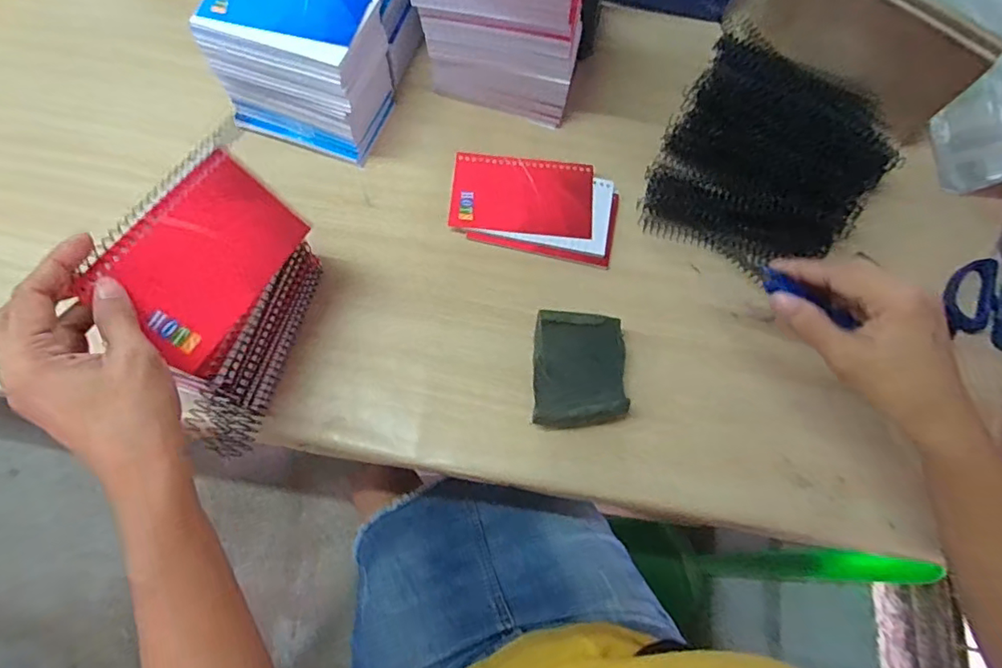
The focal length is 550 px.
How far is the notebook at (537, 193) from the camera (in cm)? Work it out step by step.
Edge pixels: (452, 187), (616, 219)
True size ≈ 15.8 cm
Apparent size = √((616 - 452)² + (219 - 187)²) = 167 px
Distance from the camera = focal length · true size / apparent size = 550 · 15.8 / 167 = 52.0 cm
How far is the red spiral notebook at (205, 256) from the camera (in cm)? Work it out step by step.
Edge pixels: (260, 181), (145, 334)
True size ≈ 12.6 cm
Apparent size = √((260 - 145)² + (334 - 181)²) = 191 px
Distance from the camera = focal length · true size / apparent size = 550 · 12.6 / 191 = 36.3 cm
